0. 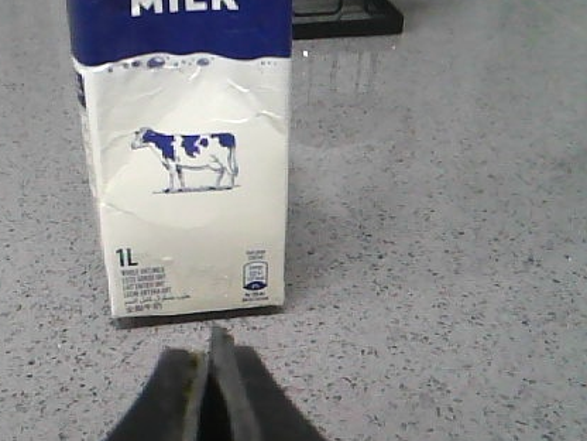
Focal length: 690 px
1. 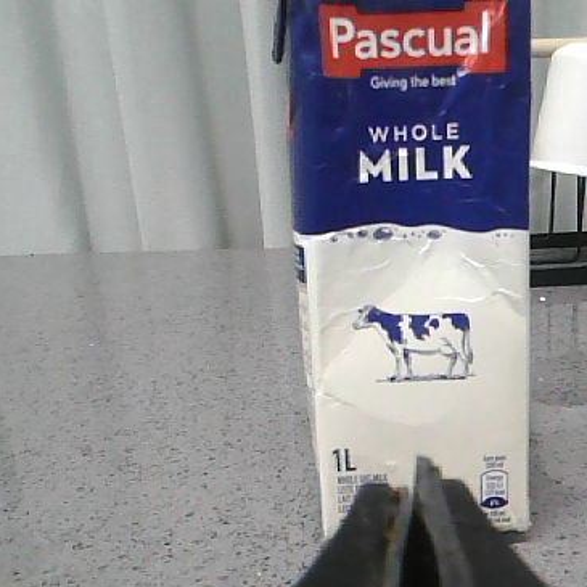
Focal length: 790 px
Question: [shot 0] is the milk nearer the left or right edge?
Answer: left

